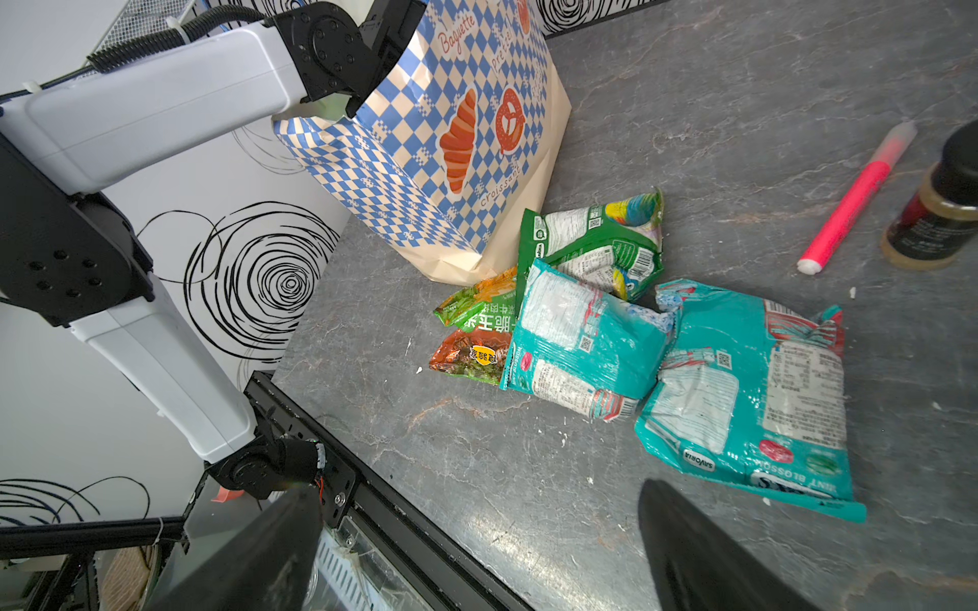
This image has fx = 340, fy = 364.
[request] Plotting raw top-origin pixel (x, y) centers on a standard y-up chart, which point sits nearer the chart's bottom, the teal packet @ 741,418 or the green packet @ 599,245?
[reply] the green packet
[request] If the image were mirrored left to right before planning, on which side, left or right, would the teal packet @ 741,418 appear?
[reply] left
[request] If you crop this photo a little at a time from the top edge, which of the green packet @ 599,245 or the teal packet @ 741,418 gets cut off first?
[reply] the green packet
